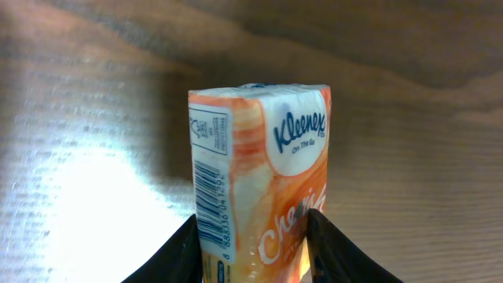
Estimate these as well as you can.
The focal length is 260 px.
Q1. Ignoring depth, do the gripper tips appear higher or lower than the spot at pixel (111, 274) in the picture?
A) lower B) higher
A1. B

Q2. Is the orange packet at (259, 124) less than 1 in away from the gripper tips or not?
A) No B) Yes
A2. A

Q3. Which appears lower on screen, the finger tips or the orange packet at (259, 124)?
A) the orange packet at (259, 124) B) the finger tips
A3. B

